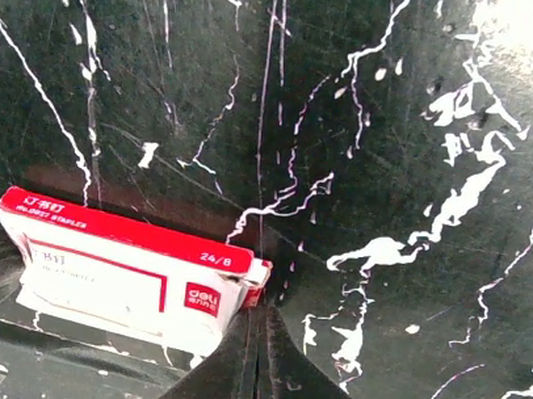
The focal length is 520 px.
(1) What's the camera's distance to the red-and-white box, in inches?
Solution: It's 5.5 in away.
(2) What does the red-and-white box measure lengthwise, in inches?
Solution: I'd put the red-and-white box at 2.5 in.
